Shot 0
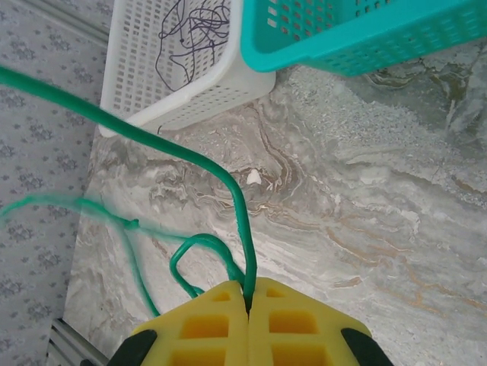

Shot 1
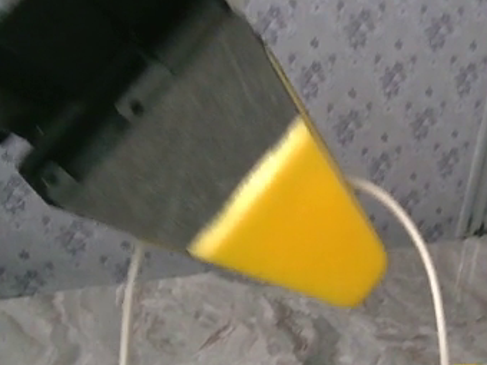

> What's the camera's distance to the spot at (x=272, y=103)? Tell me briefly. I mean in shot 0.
0.337 m from the camera.
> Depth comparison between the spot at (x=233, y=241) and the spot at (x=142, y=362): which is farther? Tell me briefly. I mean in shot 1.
Looks like the spot at (x=142, y=362).
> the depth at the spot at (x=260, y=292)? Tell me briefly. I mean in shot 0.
Approximately 0.082 m.
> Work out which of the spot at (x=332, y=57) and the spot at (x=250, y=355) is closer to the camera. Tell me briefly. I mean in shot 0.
The spot at (x=250, y=355).
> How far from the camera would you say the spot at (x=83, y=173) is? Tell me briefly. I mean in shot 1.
0.131 m.
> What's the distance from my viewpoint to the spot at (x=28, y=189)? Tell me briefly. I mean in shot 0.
0.663 m, roughly.
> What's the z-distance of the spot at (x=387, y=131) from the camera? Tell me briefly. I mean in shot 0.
Approximately 0.245 m.
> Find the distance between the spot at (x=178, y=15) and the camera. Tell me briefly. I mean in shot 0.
Around 0.489 m.
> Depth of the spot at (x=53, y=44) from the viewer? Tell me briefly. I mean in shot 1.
0.125 m or so.
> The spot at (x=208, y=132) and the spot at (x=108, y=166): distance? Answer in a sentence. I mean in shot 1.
They're about 0.024 m apart.
